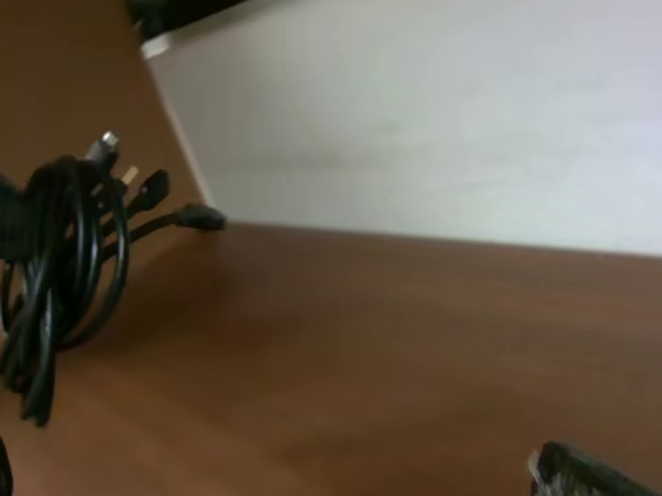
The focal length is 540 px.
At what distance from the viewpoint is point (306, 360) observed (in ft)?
2.054

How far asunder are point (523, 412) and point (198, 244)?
29.74 inches

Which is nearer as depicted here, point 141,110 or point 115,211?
point 115,211

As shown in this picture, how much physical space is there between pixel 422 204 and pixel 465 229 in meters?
0.072

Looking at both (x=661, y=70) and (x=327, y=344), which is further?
(x=327, y=344)

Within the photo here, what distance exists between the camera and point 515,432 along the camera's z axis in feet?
1.502

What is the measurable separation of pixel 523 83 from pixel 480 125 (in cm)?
7.4

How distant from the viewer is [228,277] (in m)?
0.893

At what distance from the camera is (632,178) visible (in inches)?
23.85

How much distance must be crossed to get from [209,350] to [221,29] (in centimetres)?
53.4

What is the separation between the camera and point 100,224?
0.234 m

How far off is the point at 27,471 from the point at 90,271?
0.491 metres

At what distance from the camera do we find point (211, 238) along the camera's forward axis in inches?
42.72

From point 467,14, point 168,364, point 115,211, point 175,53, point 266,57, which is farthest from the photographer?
point 175,53

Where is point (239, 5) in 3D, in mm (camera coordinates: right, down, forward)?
(-144, -378, 841)

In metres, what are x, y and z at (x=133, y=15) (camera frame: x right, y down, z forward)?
(-0.375, -0.441, 1.000)

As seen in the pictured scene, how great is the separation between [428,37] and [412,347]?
373 millimetres

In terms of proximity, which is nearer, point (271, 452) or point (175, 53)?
point (271, 452)

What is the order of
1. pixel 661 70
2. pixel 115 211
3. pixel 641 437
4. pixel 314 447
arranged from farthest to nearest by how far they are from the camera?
pixel 661 70, pixel 314 447, pixel 641 437, pixel 115 211

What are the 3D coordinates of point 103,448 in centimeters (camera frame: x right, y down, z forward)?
(-25.7, 22.7, 57.7)

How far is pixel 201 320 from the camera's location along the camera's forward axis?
0.781m

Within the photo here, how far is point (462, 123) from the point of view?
700 mm

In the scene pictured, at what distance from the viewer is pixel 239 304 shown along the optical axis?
79.6cm
